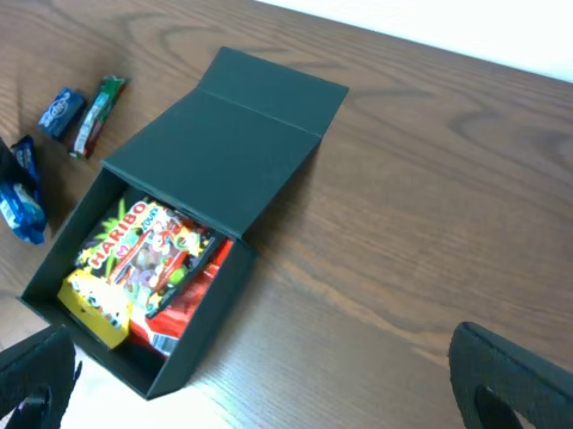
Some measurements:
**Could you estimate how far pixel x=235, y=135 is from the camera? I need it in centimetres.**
48.3cm or so.

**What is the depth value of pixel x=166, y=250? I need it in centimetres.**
41.5cm or so.

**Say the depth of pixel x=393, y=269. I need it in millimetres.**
Roughly 436mm.

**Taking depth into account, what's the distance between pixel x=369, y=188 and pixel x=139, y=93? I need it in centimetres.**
I get 36.4cm.

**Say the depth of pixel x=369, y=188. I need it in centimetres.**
Estimated at 46.6cm.

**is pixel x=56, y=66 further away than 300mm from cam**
yes

